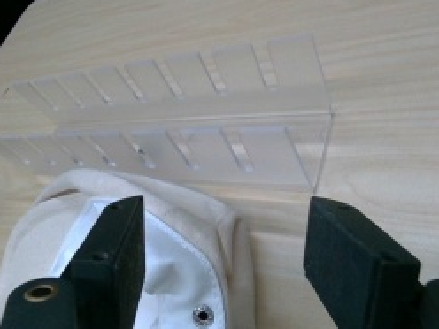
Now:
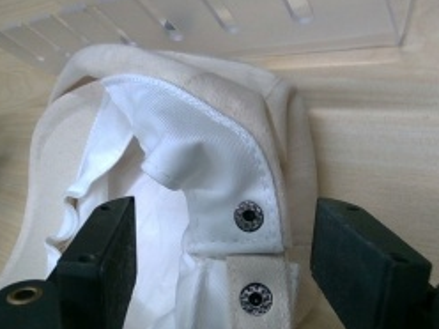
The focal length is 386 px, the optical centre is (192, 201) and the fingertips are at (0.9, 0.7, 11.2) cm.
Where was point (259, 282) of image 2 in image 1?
out of view
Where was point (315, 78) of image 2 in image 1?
[255, 208]
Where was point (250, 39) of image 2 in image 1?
[207, 175]
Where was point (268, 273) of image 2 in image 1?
out of view
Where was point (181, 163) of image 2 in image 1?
[158, 276]
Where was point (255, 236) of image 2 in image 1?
out of view
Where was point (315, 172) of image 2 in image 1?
[253, 282]
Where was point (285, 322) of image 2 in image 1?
out of view
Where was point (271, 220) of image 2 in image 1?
[219, 320]
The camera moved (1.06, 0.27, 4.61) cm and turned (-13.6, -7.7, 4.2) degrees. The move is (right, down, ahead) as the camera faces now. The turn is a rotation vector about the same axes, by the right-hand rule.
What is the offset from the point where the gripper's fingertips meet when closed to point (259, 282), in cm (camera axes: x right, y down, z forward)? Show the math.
Same point in image 1: out of view, so can't triangulate
Estimated depth ≈ 10.2 cm
Right of the camera = (x - centre x) × depth / focal length = (259 - 192) × 10.2 / 386 = 1.8 cm
Down from the camera = (y - centre y) × depth / focal length = (282 - 201) × 10.2 / 386 = 2.1 cm
From the fingertips = (right, down, depth) - fingertips = (1.8, 2.1, 10.2) - (0.9, 0.7, 11.2) = (0.9, 1.4, -1.0) cm
Would the fingertips close on that exact spot? maybe
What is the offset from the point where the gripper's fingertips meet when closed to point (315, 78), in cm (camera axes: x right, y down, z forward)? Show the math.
Same point in image 1: (255, 208)
Lens distortion: small
With the camera's turn undone = (255, 208) rotated by (13.6, 7.7, -4.2) degrees = (309, 107)
Shift in y = 107 - 78 = 29 px
Pixels from centre = 107 - 201 = -94 px
Depth = (focal length × move down - pixels from centre × move ahead) / shift = (386 × 0.27 - (-94) × 4.61) / 29 = (104.22 - (-433.34)) / 29 = 537.56 / 29 = 18.5 cm
Right of the camera = (x - centre x) × depth / focal length = (315 - 192) × 18.5 / 386 = 5.9 cm
Down from the camera = (y - centre y) × depth / focal length = (78 - 201) × 18.5 / 386 = -5.9 cm
From the fingertips = (right, down, depth) - fingertips = (5.9, -5.9, 18.5) - (0.9, 0.7, 11.2) = (5.0, -6.6, 7.3) cm
Would the fingertips close on that exact spot? no
